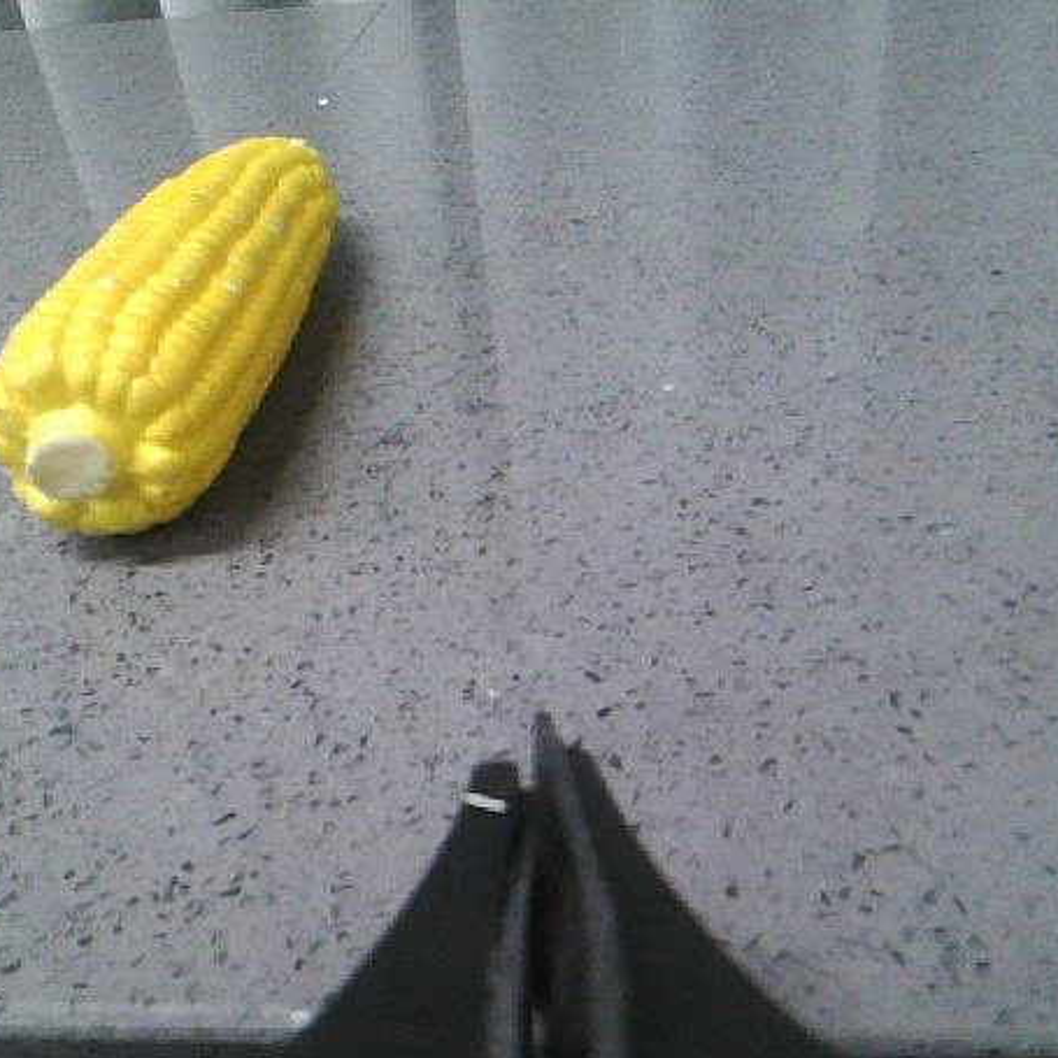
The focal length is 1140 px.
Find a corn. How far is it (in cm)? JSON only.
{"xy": [115, 405], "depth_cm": 21.4}
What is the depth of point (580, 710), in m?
0.190
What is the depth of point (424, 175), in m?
0.416
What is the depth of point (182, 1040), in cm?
15.0
